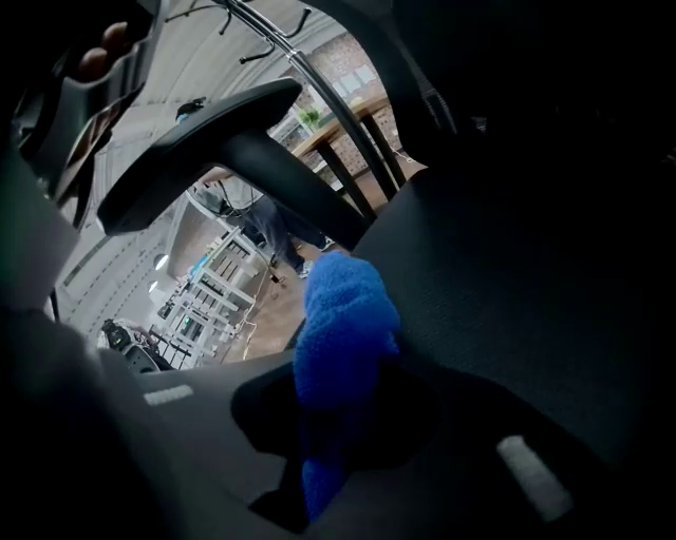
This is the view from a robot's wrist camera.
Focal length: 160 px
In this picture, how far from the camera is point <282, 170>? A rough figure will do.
152 millimeters.
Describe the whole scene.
The camera looks closely at a dark chair with a bunched-up, fuzzy blue item resting on it. Beyond the chair's armrest is a bright room with a person standing, a white slatted structure, a wooden table and a brick wall. The view is strongly tilted, and much of the foreground is in deep shadow.
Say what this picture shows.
A tilted wide-angle view shows a fuzzy blue item on a black chair with an armrest, with a person and a white frame-like structure in the room behind it.
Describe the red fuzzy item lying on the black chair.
The fuzzy item on the chair is blue, not red.
